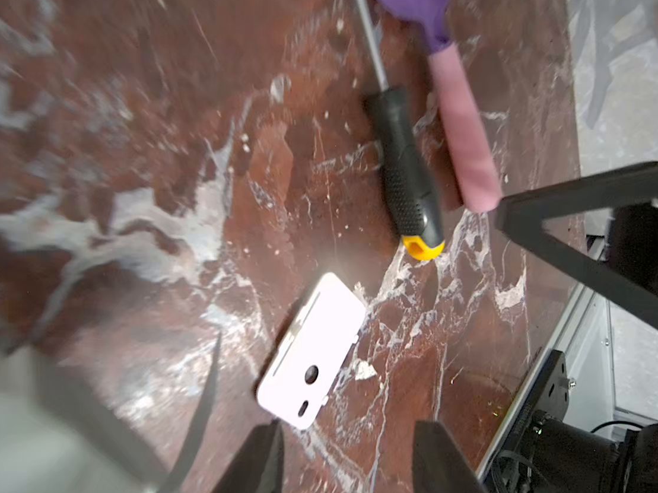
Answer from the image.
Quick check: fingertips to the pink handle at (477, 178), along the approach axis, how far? 6.9 in
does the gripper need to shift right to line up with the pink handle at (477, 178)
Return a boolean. true
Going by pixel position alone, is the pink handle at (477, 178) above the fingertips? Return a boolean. true
